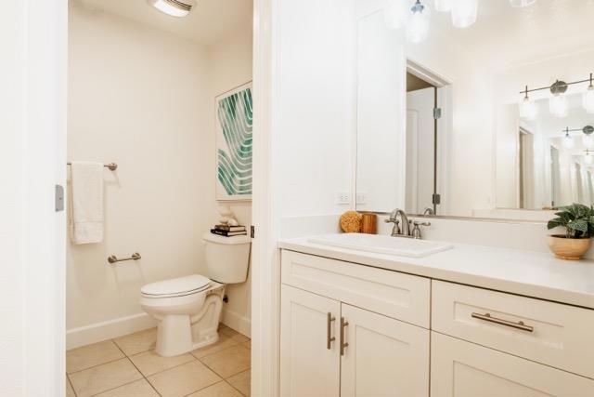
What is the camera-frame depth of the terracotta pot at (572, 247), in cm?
105.2
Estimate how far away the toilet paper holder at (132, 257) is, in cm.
233.0
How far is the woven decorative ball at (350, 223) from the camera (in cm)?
169.8
